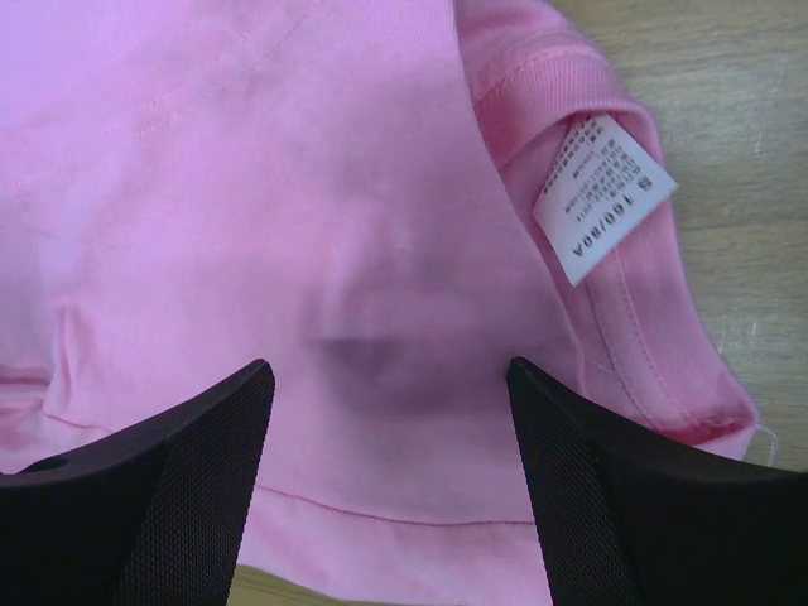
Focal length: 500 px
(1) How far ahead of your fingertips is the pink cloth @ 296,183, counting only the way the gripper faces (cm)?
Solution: 4.7 cm
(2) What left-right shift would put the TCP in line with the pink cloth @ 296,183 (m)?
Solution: left 0.028 m
